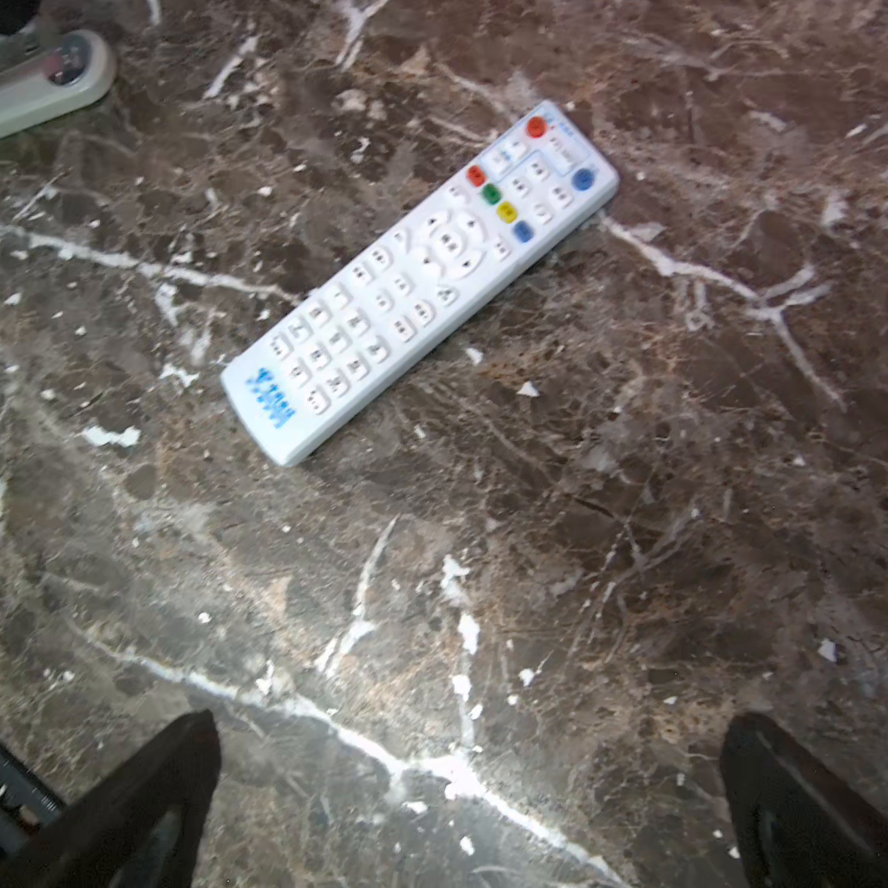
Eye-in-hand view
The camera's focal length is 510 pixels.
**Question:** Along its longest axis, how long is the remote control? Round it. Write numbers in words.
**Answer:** eighteen centimetres

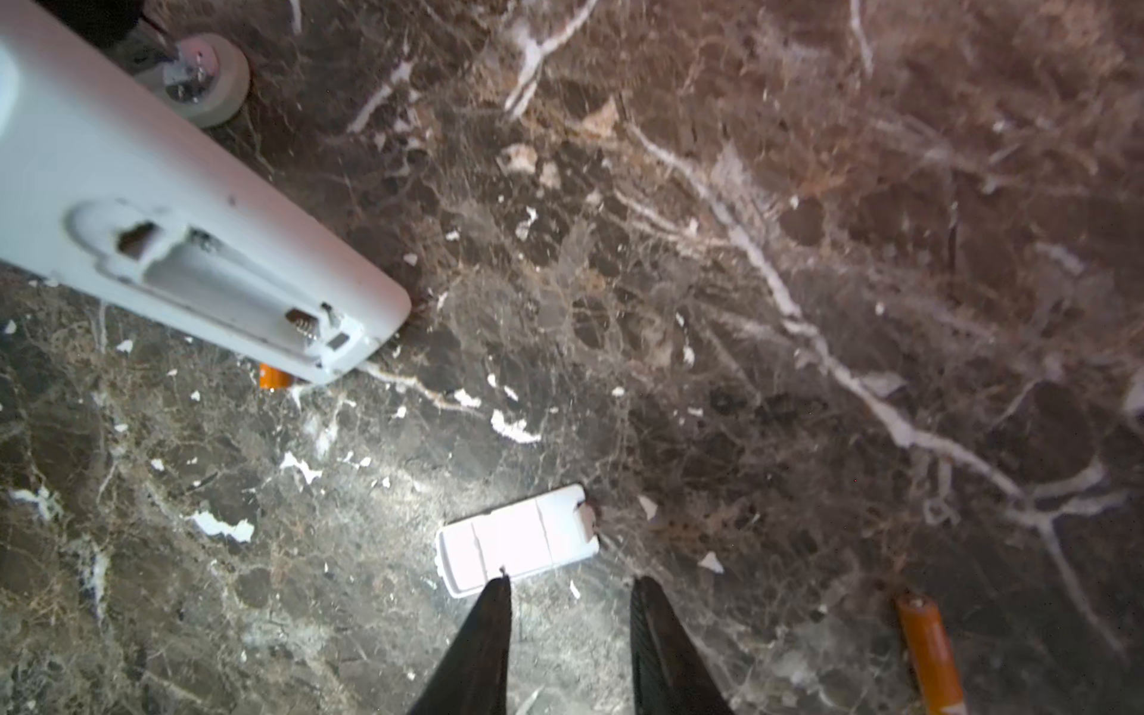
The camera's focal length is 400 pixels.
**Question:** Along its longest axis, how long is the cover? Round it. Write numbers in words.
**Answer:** six centimetres

